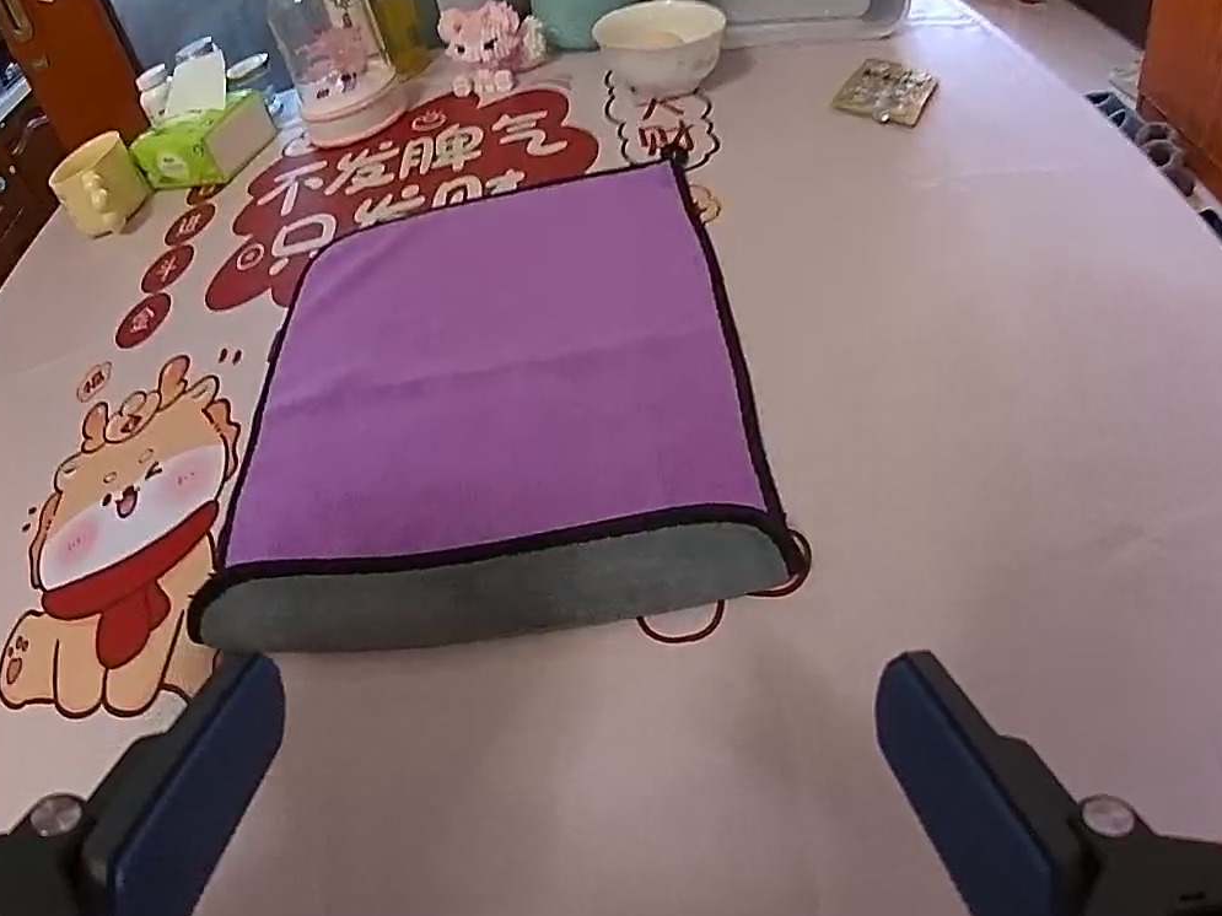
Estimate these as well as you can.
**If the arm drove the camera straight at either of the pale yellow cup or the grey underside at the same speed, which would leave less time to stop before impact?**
the grey underside

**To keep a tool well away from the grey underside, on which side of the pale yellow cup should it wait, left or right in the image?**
left

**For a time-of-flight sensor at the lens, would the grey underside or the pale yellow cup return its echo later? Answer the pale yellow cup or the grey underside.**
the pale yellow cup

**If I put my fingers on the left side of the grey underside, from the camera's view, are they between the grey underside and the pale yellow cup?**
yes

